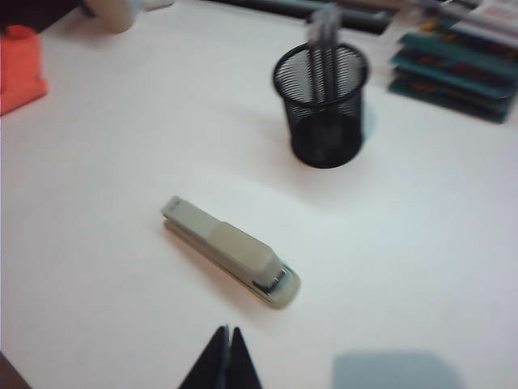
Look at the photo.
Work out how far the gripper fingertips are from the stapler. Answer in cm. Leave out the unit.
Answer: 21.5
